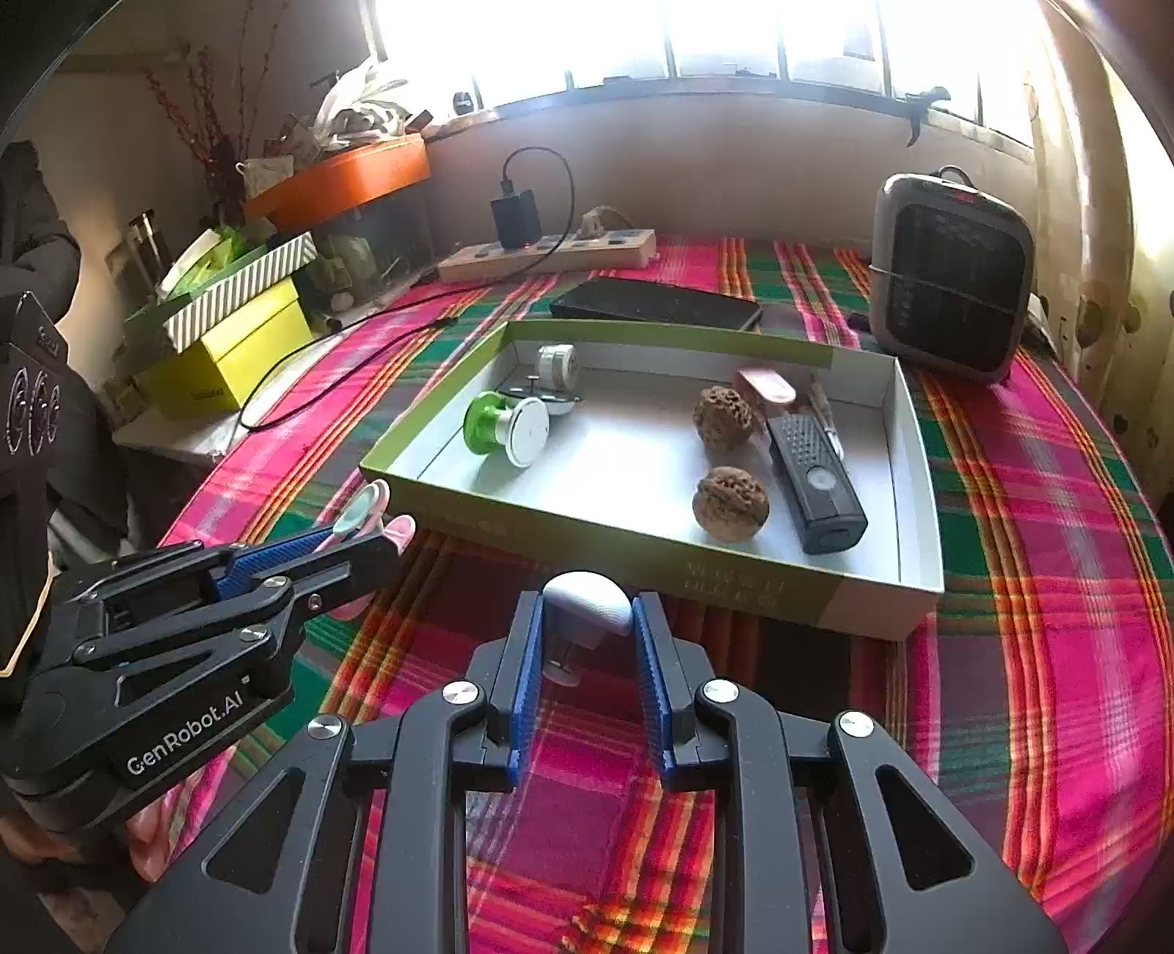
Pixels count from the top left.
Width of the walnut seen at x=731, y=508 please. I need it in meters. No need to be exact.
=> Approximately 0.03 m
Report the depth value at the power strip. I need it in meters. No need to be exact.
=> Approximately 0.41 m
Quick check: how far is the black phone seen at x=629, y=299 from the power strip seen at x=625, y=246 in meters? No need to be exact.
=> Approximately 0.12 m
